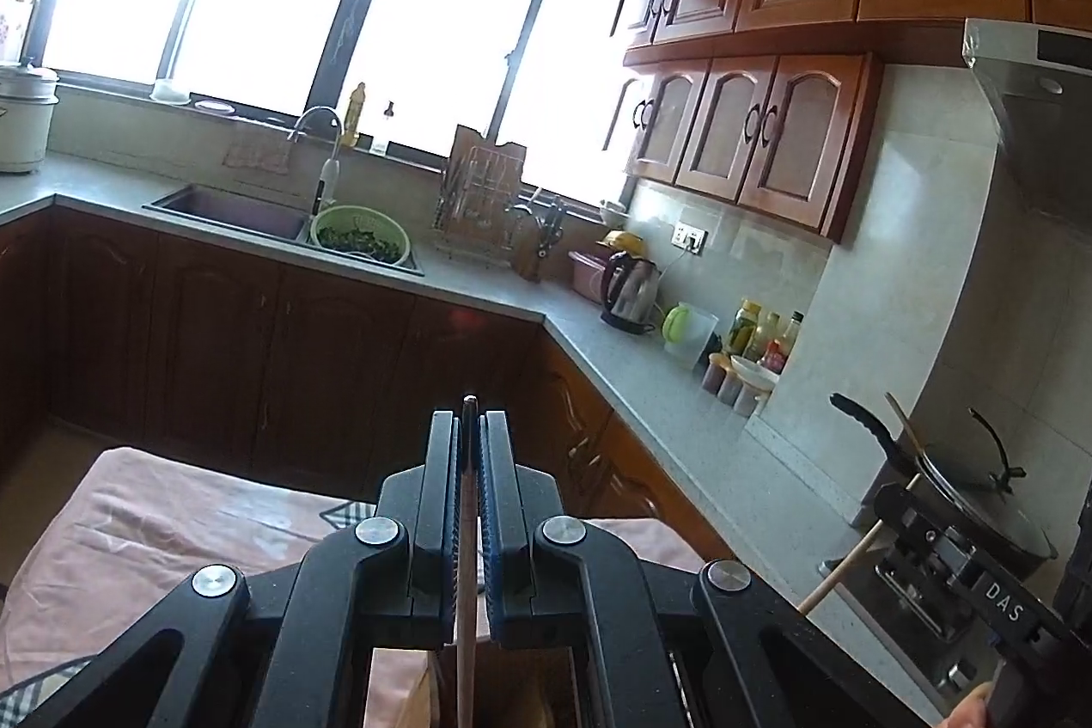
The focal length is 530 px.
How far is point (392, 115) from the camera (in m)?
1.751
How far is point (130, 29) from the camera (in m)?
1.574
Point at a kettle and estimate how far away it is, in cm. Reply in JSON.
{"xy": [630, 276], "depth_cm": 155.2}
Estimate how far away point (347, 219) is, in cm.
160.0
